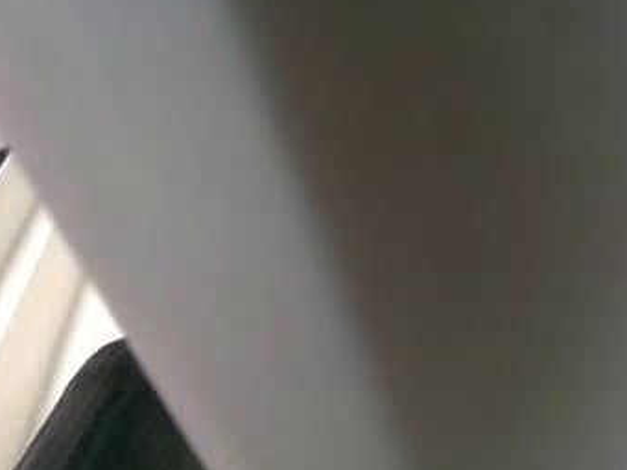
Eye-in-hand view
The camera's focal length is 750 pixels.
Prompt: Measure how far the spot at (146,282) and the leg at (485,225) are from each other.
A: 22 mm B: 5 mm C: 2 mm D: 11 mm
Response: A

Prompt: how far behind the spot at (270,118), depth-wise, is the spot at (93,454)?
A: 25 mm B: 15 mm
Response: A

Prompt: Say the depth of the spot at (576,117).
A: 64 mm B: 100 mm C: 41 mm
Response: C

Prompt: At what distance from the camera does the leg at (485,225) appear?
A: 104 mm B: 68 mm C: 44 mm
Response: C

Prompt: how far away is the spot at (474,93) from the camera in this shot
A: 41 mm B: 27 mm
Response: A

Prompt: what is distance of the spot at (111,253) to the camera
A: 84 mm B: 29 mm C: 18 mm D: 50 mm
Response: D

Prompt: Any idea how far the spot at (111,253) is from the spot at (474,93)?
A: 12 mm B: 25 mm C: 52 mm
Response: B

